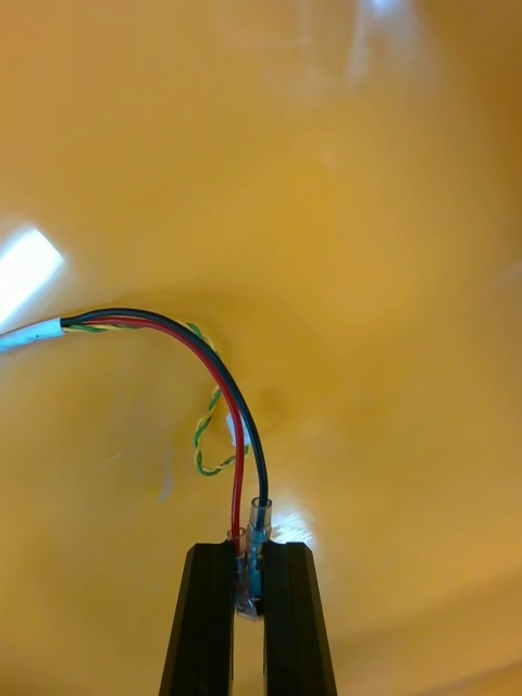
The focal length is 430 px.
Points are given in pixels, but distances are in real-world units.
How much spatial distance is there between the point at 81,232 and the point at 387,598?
0.15 m

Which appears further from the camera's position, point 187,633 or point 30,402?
point 30,402

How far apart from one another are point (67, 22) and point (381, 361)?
0.358ft

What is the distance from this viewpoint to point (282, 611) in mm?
83

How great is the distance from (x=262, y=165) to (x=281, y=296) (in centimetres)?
3.2

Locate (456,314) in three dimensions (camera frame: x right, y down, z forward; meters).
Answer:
(0.053, -0.008, 0.110)

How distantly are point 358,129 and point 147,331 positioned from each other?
2.84 inches

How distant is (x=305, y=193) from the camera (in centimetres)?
10.2

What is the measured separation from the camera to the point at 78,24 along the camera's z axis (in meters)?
0.09

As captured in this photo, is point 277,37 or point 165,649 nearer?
point 277,37

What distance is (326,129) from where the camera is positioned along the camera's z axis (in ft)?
0.32

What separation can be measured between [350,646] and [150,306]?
0.14 meters

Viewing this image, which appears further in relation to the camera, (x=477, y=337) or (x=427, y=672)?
(x=427, y=672)

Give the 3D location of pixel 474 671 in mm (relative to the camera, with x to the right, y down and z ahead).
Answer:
(82, 119, 156)

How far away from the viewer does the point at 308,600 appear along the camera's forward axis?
8.6 centimetres

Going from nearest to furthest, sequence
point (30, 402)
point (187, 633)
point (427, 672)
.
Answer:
1. point (187, 633)
2. point (30, 402)
3. point (427, 672)

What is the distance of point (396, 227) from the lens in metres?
0.10

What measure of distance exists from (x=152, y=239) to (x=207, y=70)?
0.132 feet

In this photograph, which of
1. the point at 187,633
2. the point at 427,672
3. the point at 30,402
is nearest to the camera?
the point at 187,633

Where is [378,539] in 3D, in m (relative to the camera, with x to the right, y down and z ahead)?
(0.041, 0.062, 0.138)

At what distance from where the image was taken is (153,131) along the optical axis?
0.10m

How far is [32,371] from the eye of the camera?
0.410ft

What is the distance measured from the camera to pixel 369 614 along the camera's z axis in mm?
150
